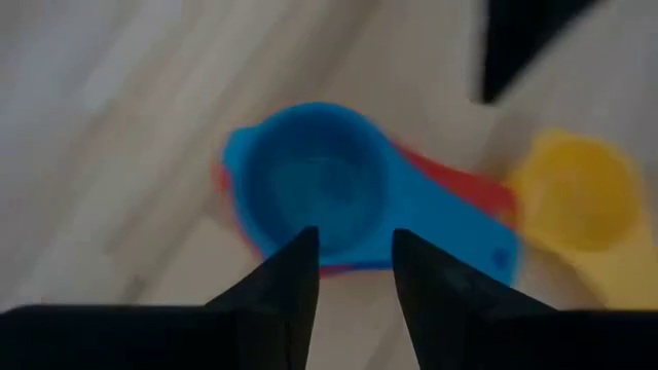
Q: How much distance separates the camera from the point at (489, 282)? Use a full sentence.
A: Measured from the camera, the point at (489, 282) is 7.0 cm away.
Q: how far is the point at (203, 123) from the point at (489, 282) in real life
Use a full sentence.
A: Going straight from the point at (489, 282) to the point at (203, 123) covers 19.7 cm.
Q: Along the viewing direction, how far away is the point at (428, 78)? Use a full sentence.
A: From the lens, the point at (428, 78) is about 22.1 cm away.
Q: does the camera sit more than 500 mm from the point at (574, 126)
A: no
